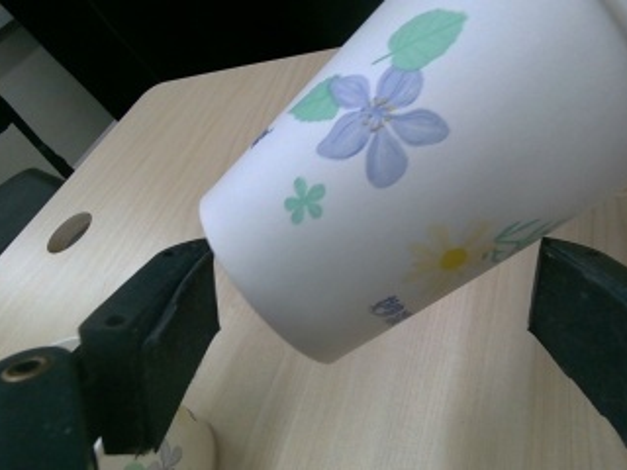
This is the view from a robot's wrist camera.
From the camera's point of view, is the spot at pixel (510, 77) or the spot at pixel (304, 341) farther away? the spot at pixel (304, 341)
In this picture, how far from the camera is the spot at pixel (232, 337)? In centimetres, please. 25.5 centimeters
Which is nearest the camera out of the spot at pixel (212, 175) and the spot at pixel (351, 247)? the spot at pixel (351, 247)
which one is more distant the spot at pixel (616, 447) or the spot at pixel (580, 130) the spot at pixel (616, 447)
